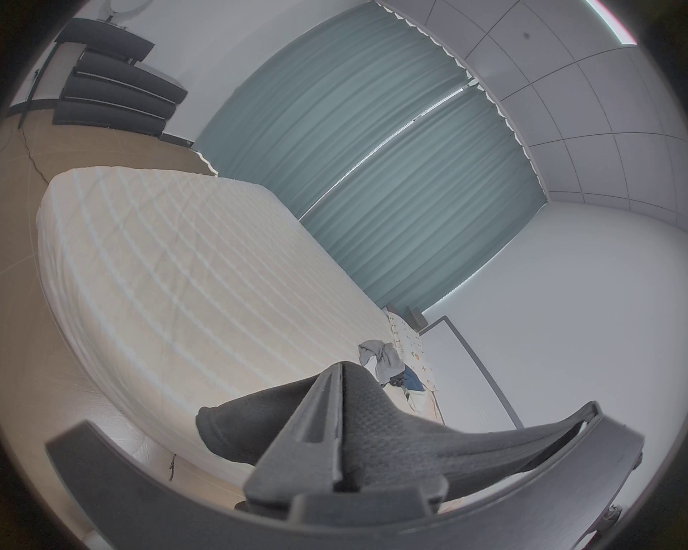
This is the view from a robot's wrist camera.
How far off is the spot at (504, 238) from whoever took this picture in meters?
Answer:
1.70
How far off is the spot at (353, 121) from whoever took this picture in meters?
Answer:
1.43
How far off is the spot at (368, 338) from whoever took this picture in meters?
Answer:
1.02
